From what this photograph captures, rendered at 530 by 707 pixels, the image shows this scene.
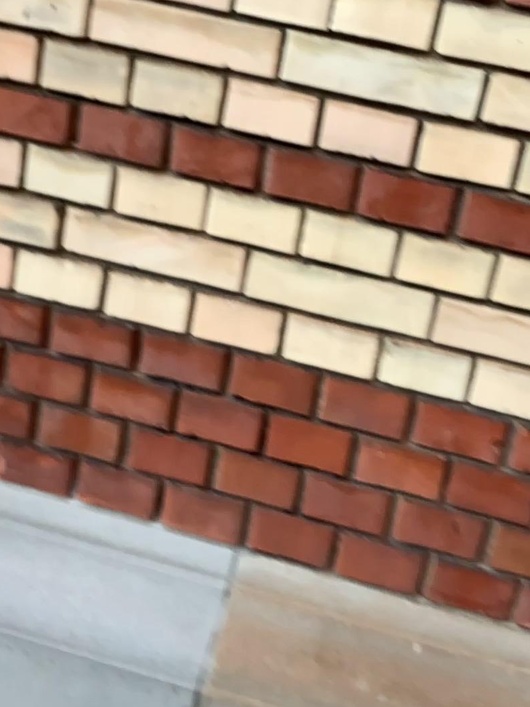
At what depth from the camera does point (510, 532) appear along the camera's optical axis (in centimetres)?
143

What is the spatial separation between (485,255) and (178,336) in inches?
16.4

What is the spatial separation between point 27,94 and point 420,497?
0.73m

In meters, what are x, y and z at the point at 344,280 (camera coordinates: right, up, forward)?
(0.10, 0.09, 1.36)

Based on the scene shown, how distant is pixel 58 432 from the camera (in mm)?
1541

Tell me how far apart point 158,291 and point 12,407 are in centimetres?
29

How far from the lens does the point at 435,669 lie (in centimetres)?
149

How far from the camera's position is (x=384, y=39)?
124 centimetres

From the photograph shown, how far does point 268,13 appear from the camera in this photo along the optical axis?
127 centimetres

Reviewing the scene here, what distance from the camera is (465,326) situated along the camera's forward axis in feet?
4.42

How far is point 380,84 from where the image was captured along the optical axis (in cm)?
127

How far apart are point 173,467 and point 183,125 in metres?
0.47

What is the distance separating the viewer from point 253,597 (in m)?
1.53

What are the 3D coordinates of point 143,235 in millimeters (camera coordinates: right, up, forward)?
(-159, 153, 1402)

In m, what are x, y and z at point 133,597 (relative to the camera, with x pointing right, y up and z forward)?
(-0.18, -0.33, 1.53)

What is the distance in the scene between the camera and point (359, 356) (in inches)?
54.9
